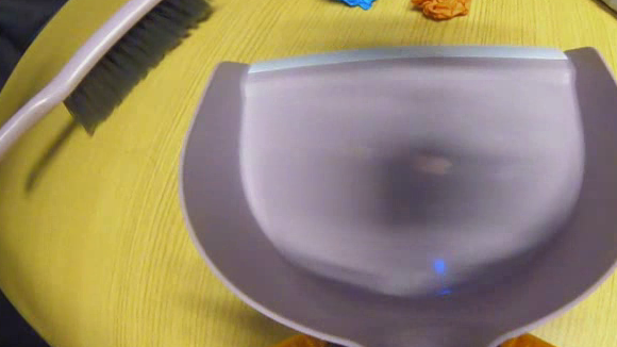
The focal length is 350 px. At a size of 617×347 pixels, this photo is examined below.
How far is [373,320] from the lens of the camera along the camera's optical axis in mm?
127

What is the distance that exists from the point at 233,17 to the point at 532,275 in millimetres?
293

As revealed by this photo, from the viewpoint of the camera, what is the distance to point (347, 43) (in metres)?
0.211

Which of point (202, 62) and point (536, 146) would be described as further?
point (202, 62)

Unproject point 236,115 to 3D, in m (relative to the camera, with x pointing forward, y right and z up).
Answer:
(0.191, -0.043, 0.037)

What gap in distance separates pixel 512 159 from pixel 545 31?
12.4 centimetres

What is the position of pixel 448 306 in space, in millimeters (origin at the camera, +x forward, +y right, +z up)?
(128, 58, -66)

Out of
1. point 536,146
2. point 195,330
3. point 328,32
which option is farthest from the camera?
point 328,32

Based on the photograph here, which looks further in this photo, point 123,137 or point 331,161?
point 123,137

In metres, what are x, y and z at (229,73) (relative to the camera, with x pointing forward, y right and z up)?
(0.190, -0.050, 0.065)

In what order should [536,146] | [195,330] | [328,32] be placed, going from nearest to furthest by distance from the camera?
[536,146], [195,330], [328,32]

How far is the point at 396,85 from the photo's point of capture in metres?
0.169

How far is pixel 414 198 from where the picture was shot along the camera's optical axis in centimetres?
15.8

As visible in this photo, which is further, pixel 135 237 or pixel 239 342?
pixel 135 237

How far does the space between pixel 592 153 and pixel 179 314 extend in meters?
0.254

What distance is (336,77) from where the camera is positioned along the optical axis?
0.177 m

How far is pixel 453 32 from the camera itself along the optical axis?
19.2cm

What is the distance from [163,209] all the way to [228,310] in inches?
3.29

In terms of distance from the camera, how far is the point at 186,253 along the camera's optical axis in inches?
7.59

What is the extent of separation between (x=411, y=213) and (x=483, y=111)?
71 mm

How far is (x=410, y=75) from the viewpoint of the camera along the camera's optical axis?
0.166 meters

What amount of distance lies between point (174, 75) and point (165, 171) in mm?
92

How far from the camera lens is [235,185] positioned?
0.179 m
